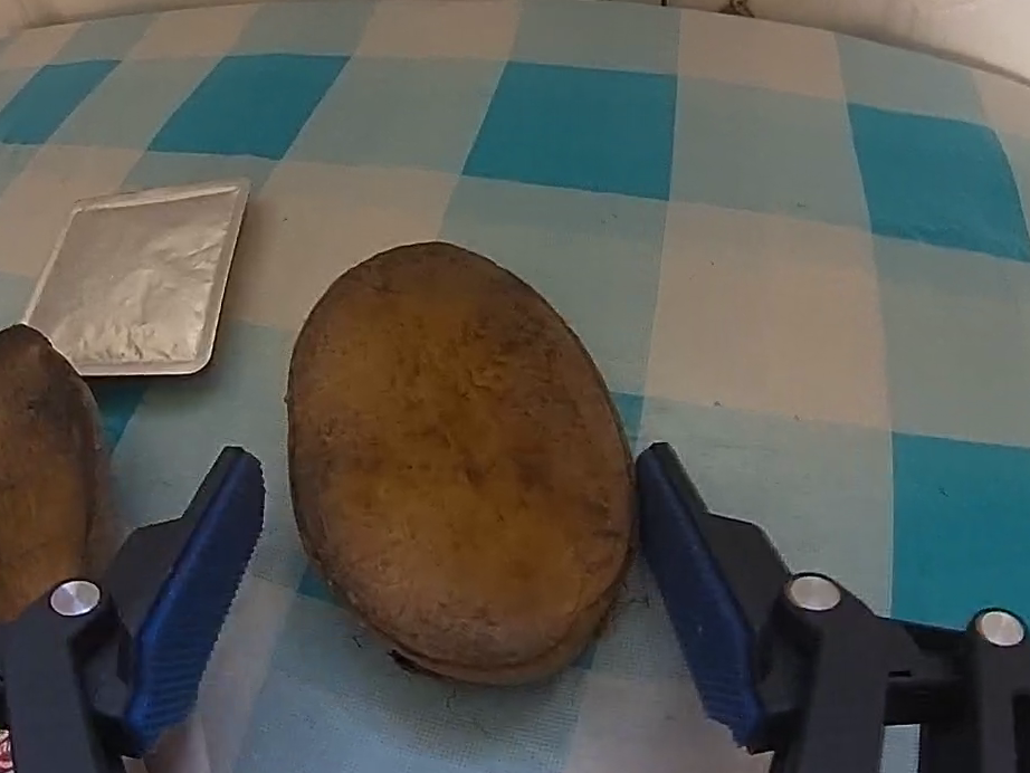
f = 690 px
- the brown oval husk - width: 2 in
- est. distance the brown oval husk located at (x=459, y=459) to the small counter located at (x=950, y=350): 5 in
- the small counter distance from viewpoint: 5 in
